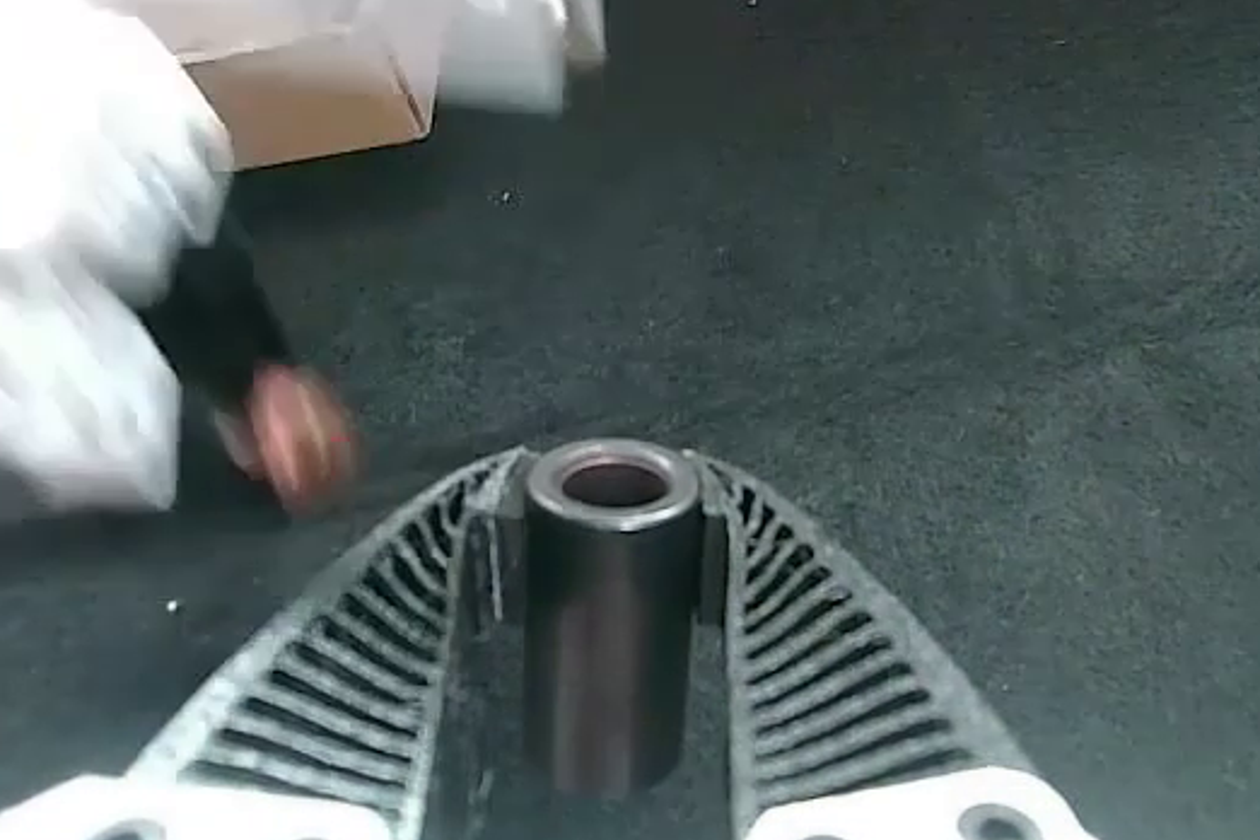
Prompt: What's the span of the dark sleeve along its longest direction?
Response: ~4.2 centimeters.

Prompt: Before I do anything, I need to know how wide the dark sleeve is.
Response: ~1.9 centimeters.

